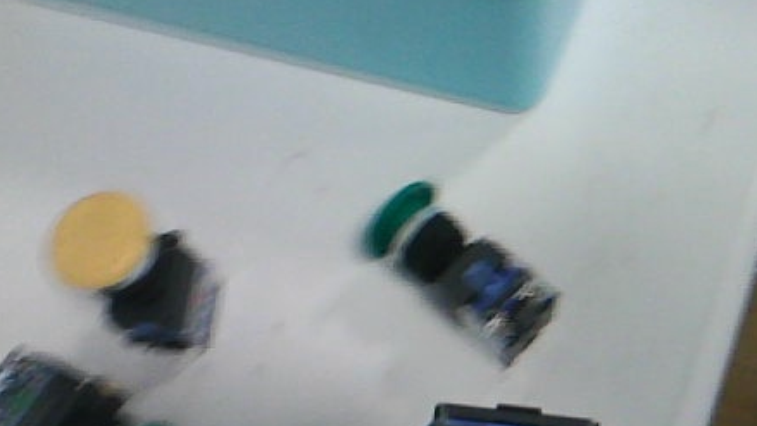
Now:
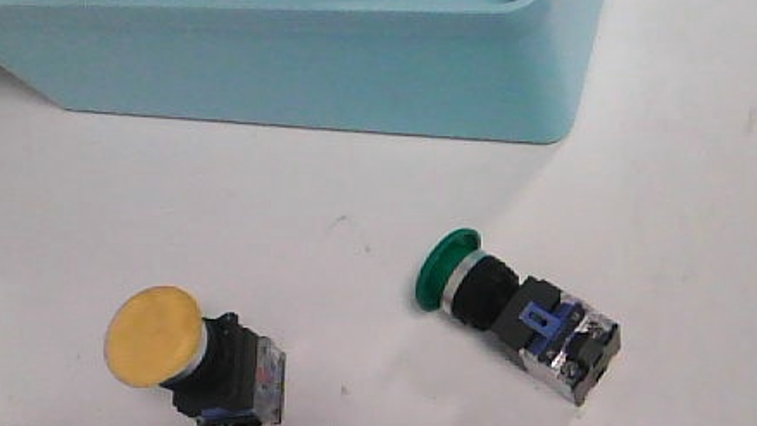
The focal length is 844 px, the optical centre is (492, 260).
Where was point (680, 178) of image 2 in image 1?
[635, 167]
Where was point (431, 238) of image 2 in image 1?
[390, 187]
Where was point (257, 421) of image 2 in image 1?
[188, 342]
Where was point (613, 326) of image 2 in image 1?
[548, 298]
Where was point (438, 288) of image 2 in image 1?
[389, 237]
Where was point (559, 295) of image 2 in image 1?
[503, 260]
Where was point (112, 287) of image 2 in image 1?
[48, 187]
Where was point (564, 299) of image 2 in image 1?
[508, 264]
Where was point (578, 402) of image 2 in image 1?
[507, 363]
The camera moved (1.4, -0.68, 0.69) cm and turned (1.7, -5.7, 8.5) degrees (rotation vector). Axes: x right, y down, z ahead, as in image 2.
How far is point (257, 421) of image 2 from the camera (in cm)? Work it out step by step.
Same point in image 1: (188, 342)
Lens distortion: small
Without the rotation = (188, 342) rotated by (-1.7, 5.7, -8.5) degrees = (295, 401)
Parallax in x = 295 - 257 = 38 px
Pixels from centre = 295 - 492 = -197 px
Depth = (focal length * move right - pixels from centre * move ahead) / parallax = (844 * 1.4 - (-197) * 0.69) / 38 = (1181.6 - (-135.93)) / 38 = 1317.53 / 38 = 34.7 cm
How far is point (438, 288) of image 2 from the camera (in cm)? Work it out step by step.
Same point in image 1: (389, 237)
Lens distortion: small
Without the rotation = (389, 237) rotated by (-1.7, 5.7, -8.5) degrees = (473, 271)
Parallax in x = 473 - 438 = 35 px
Pixels from centre = 473 - 492 = -19 px
Depth = (focal length * move right - pixels from centre * move ahead) / parallax = (844 * 1.4 - (-19) * 0.69) / 35 = (1181.6 - (-13.11)) / 35 = 1194.71 / 35 = 34.1 cm
